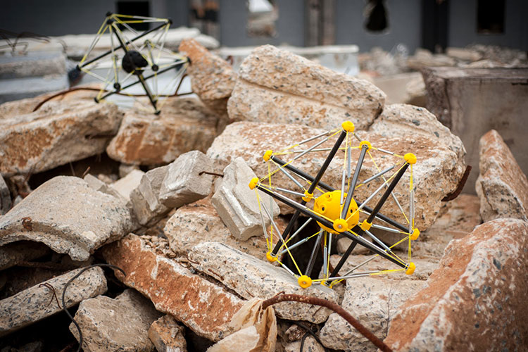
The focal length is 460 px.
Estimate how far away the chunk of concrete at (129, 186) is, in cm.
352.5
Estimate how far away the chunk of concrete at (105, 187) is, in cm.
314.1
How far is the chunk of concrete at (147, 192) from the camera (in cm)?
291.6
